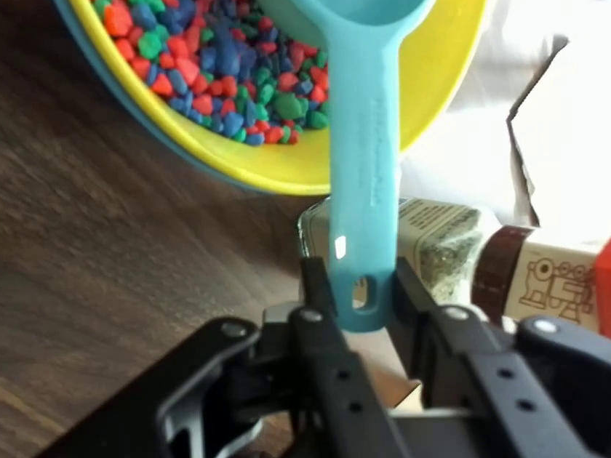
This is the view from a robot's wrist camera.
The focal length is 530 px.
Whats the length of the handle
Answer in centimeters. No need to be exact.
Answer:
Looks like 8 centimeters.
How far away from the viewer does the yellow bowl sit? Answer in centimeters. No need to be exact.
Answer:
Depth: 17 centimeters.
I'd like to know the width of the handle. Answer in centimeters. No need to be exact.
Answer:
Approximately 2 centimeters.
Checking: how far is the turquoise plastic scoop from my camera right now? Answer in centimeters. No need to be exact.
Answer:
16 centimeters.
